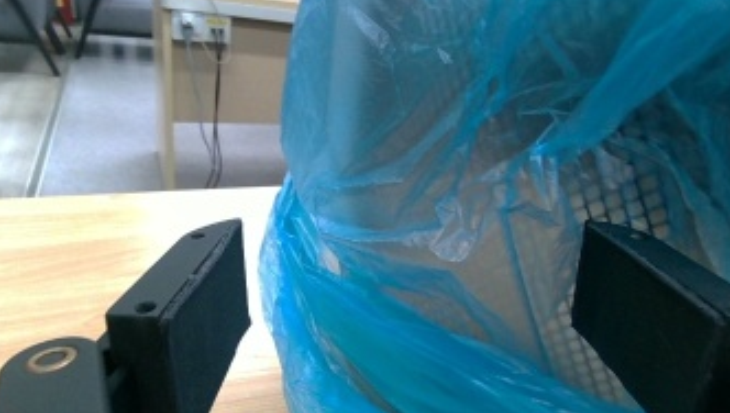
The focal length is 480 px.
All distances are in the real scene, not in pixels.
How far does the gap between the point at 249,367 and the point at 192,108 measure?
4.558ft

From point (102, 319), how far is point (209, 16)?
4.314ft

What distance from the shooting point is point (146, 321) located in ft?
0.21

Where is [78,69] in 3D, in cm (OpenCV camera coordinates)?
(-177.7, -85.0, 296.5)

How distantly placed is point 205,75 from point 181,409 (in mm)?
1564

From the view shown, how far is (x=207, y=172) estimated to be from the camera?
6.031 feet

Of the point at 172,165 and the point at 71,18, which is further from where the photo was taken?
the point at 71,18

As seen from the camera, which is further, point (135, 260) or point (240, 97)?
point (240, 97)

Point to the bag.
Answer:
(421,288)

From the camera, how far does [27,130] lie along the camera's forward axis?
2.08m

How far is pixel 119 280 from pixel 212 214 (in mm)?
123

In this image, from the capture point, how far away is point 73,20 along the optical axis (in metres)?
3.29

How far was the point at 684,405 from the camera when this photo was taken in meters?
0.07

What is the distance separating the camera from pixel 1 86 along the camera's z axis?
97.85 inches

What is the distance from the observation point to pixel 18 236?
1.283ft

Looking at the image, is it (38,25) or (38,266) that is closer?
(38,266)

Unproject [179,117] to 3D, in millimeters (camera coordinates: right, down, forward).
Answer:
(-607, -290, 1566)

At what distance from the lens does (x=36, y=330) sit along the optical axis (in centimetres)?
30.7
